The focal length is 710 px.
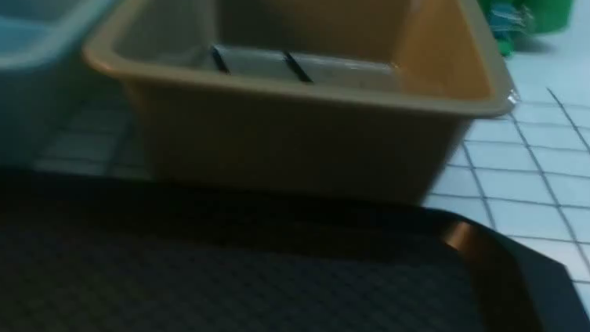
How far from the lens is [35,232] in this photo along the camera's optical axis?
0.373 m

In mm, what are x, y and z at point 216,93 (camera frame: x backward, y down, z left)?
(-362, -36, 39)

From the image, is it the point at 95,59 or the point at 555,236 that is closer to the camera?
the point at 95,59

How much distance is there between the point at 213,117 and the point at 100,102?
0.174 meters

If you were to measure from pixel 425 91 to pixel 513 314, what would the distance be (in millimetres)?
248

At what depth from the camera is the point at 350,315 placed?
1.116ft

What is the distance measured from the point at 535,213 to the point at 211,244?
8.40 inches

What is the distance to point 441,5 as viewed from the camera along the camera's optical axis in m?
0.570

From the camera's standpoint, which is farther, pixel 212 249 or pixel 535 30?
pixel 535 30

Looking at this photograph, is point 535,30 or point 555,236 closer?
point 555,236

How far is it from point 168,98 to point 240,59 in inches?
10.24

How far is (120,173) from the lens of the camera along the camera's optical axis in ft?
1.451

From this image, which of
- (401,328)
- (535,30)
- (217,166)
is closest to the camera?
(401,328)

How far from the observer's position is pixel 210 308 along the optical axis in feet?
1.102

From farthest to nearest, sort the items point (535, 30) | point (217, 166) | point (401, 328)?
point (535, 30) → point (217, 166) → point (401, 328)

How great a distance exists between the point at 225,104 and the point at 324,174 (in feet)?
0.238

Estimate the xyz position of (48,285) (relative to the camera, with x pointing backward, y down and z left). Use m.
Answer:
(-0.341, 0.058, 0.118)

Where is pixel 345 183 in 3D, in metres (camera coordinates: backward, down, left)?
(-0.408, 0.010, -0.029)

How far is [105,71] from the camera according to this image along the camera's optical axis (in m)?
0.361

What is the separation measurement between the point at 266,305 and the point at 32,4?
0.409 meters

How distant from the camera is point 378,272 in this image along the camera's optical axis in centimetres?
37.3

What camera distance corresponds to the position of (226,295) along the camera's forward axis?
0.345 meters

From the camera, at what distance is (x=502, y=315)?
0.341 meters
